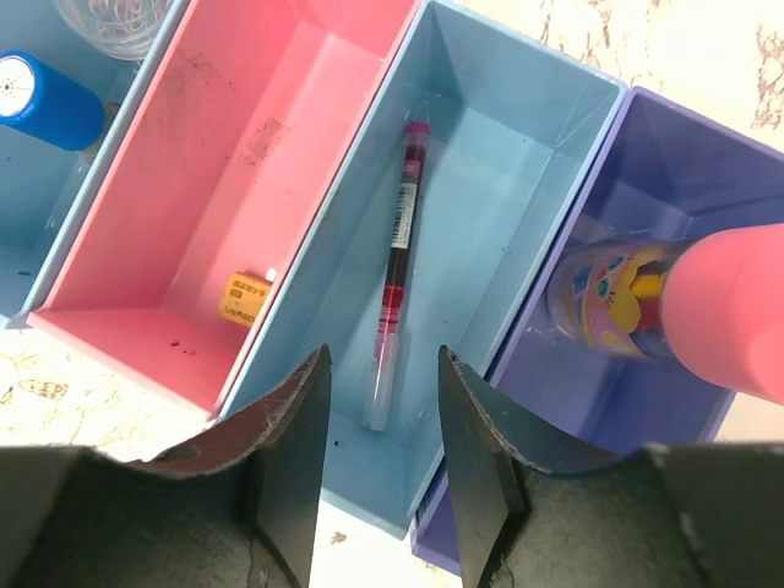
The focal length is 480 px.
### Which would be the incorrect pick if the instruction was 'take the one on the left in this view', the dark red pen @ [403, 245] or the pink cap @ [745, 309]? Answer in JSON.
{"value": "the pink cap"}

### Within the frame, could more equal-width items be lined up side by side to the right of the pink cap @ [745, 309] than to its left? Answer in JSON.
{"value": "no"}

